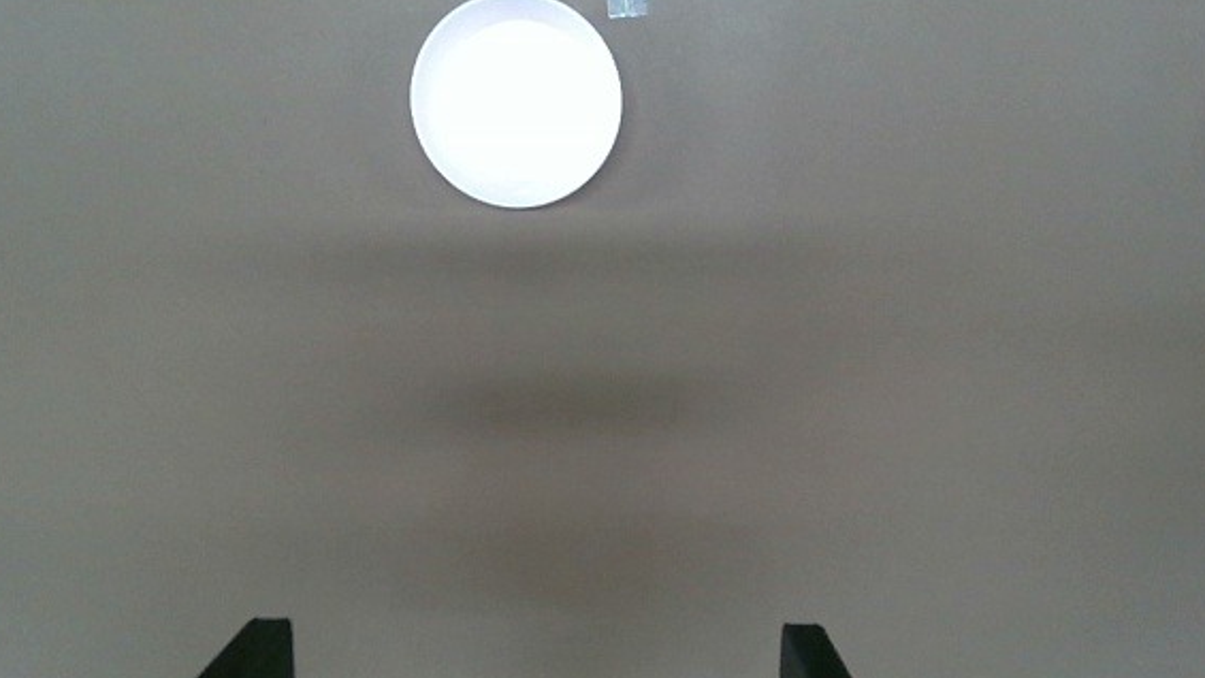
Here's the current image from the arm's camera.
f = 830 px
Q1. Checking: how far is the white bowl from my camera right now?
A) 21.6 cm B) 14.0 cm C) 33.3 cm D) 51.3 cm
A1. D)

Q2. Hey, how wide's the white bowl?
A) 25.5 cm B) 13.0 cm C) 50.1 cm
A2. B)

